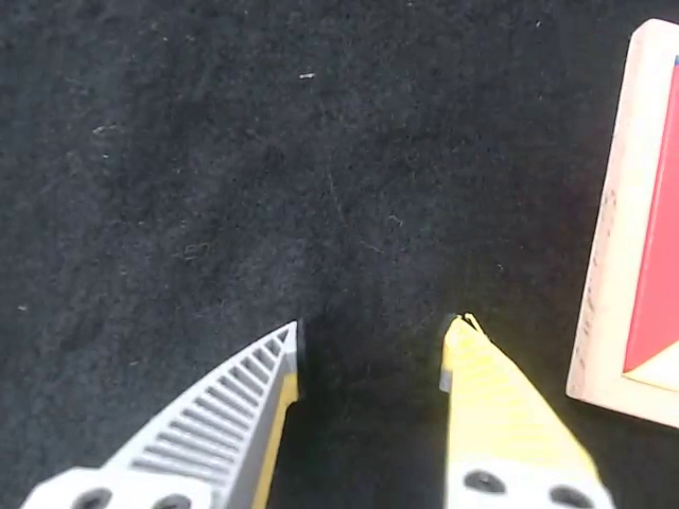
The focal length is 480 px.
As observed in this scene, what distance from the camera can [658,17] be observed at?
0.517ft

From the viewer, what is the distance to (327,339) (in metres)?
0.139

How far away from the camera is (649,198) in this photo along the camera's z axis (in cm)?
14.4

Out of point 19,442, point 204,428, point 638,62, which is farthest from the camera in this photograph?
point 638,62

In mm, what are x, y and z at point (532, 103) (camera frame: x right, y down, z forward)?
(64, -45, 151)

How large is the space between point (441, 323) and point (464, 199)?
0.125 ft

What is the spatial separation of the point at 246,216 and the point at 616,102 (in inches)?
4.78

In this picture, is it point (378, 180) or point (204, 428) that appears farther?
point (378, 180)

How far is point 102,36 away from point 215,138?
0.046m

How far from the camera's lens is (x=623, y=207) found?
0.474 feet

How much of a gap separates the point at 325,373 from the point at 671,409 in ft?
0.324

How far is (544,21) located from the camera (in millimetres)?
155

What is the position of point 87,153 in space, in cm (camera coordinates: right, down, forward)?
(-7.0, -2.8, 14.1)

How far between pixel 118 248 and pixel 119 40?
6.3 centimetres

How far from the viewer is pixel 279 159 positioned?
14.4 cm

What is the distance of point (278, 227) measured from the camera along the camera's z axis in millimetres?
142

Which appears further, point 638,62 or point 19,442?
point 638,62

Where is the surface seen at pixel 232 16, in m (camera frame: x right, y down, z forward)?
(-0.029, -0.071, 0.149)

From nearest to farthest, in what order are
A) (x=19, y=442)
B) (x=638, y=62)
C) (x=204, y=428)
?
(x=204, y=428) < (x=19, y=442) < (x=638, y=62)

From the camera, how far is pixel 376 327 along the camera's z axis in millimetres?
140

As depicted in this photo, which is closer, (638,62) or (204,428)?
(204,428)

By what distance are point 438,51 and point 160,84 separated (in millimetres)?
86

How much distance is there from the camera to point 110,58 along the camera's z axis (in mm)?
144
